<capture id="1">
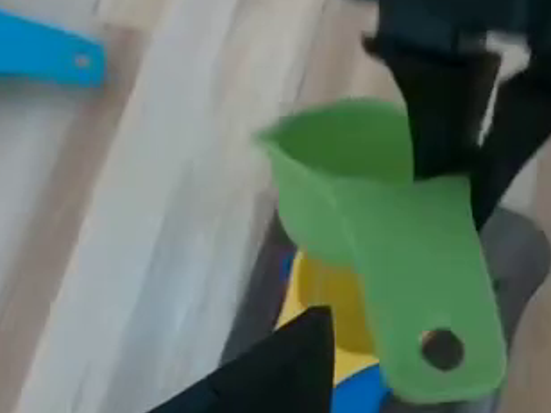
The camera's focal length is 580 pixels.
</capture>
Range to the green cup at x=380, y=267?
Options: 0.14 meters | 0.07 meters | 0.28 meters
0.14 meters
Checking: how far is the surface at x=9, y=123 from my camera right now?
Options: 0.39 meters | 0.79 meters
0.39 meters
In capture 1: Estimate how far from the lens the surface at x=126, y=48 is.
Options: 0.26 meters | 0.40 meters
0.40 meters
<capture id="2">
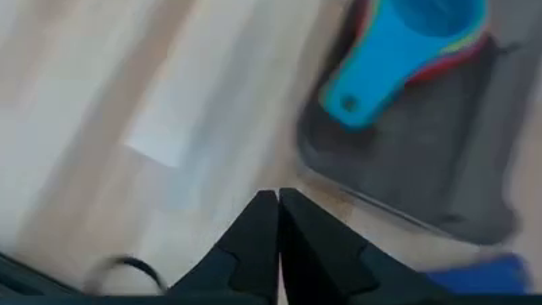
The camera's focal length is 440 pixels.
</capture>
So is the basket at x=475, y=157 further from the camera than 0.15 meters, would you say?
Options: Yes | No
Yes
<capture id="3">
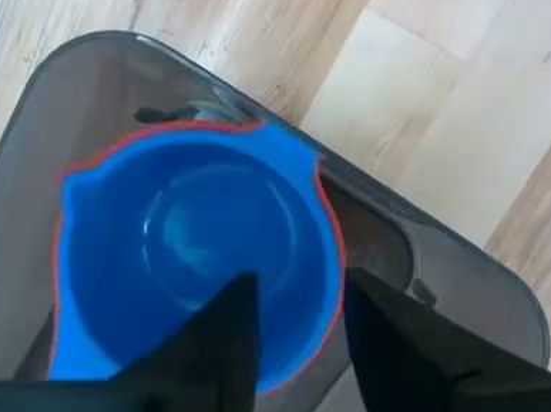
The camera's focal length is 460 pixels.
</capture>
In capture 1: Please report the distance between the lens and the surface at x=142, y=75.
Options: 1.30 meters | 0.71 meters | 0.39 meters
0.39 meters
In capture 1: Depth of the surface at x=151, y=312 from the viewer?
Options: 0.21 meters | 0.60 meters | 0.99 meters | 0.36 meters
0.36 meters
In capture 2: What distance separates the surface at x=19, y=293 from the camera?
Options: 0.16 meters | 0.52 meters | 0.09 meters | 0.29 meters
0.29 meters
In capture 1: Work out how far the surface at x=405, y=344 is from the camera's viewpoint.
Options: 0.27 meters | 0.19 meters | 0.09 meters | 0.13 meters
0.13 meters
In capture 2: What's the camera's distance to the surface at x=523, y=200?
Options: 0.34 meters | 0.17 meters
0.34 meters
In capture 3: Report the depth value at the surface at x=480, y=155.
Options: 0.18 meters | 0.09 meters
0.18 meters
